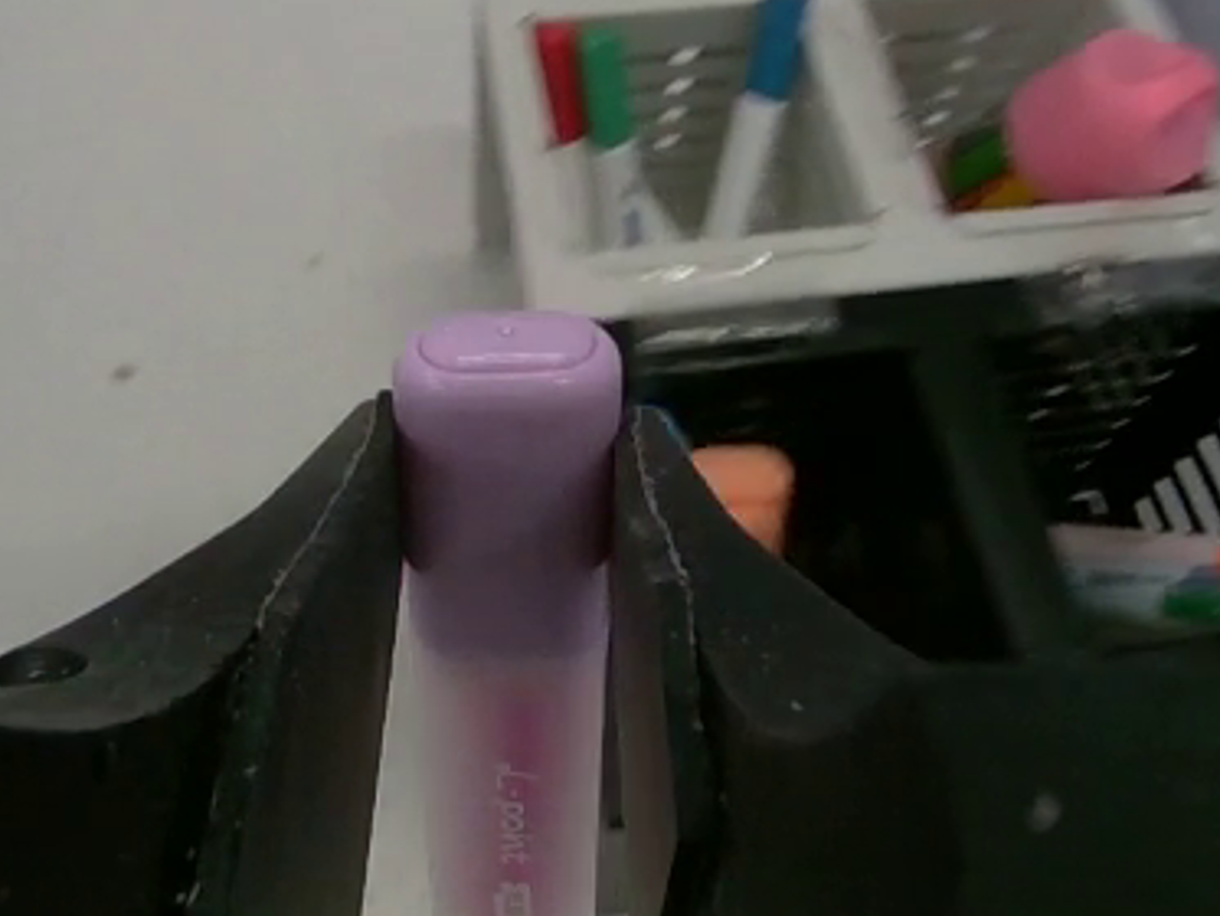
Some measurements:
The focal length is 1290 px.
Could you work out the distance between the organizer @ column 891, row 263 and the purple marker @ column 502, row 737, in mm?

The distance separating the organizer and the purple marker is roughly 184 millimeters.

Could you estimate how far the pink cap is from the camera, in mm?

The camera is separated from the pink cap by 304 millimeters.

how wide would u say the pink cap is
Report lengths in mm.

To fit around the pink cap, the fingers should spread 50 millimeters.

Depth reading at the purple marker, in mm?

Looking through the camera, the purple marker is about 149 millimeters away.

